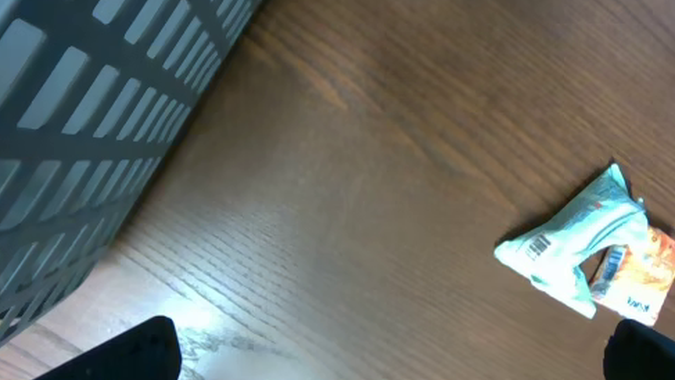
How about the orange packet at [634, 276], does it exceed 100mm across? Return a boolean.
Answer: False
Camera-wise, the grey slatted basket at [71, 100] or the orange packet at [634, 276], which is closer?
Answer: grey slatted basket
